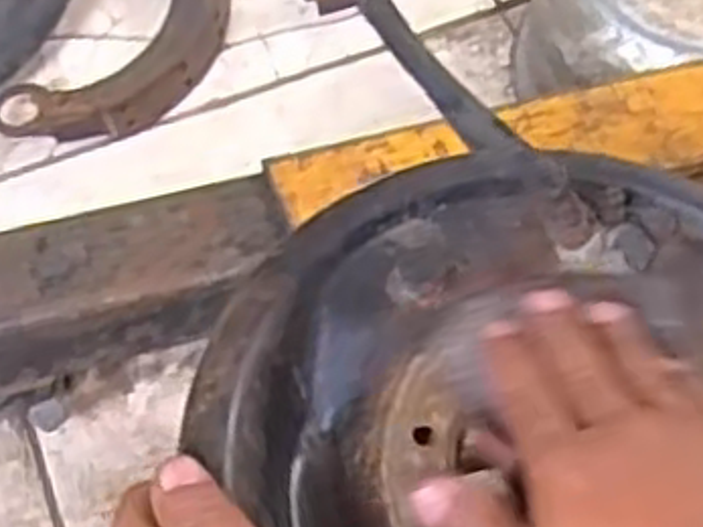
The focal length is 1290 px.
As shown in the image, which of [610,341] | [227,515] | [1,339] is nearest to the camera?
[227,515]

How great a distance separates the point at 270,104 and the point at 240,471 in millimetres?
503

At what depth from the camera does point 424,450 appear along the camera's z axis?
451mm

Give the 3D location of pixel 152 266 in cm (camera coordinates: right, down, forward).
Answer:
(-10.0, 0.1, 66.3)

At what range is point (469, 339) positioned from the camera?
18.61 inches

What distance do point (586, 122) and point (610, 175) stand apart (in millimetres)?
174

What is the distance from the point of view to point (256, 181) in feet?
2.265

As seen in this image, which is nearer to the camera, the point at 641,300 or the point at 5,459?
the point at 641,300

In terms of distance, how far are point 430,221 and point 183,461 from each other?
143 mm

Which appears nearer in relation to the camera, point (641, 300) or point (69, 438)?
point (641, 300)

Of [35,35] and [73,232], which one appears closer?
[73,232]

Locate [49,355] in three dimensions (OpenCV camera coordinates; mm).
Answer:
(-157, 48, 686)

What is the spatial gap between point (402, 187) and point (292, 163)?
185 millimetres

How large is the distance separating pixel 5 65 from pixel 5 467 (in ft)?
0.939

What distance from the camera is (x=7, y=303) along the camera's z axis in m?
0.661

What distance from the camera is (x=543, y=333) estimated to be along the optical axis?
1.530 feet

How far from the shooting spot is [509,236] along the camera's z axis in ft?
1.664

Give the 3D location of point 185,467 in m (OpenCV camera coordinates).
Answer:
(-0.053, 0.065, 0.424)

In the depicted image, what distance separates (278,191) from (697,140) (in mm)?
224

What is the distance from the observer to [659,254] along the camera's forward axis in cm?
50.1

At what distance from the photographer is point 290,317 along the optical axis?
0.480 m

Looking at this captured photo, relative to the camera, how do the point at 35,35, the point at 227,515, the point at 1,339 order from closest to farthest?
the point at 227,515 < the point at 1,339 < the point at 35,35

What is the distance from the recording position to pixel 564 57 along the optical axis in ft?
2.643
